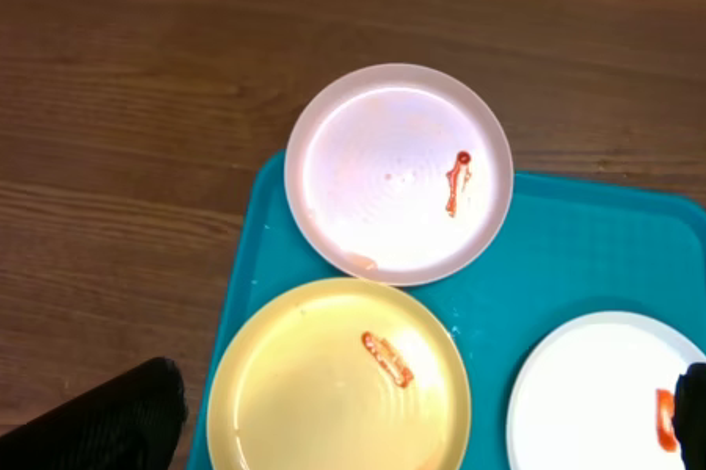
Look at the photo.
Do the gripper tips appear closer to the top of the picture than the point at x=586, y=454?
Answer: Yes.
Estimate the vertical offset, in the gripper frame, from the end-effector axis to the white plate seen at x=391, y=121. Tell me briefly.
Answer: It's 5.4 centimeters down in the gripper's frame.
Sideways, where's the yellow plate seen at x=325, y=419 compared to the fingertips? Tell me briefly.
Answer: 7.7 centimeters left, approximately.
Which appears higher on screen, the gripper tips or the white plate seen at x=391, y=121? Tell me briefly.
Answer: In the image, the white plate seen at x=391, y=121 appears higher than the gripper tips.
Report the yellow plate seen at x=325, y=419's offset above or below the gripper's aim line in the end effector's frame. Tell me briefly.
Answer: Estimate: 23.4 centimeters down.
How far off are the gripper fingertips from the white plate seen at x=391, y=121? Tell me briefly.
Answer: Close to 35.8 centimeters.
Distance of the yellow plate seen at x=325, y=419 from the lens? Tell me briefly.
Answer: I'd say 37.5 centimeters.
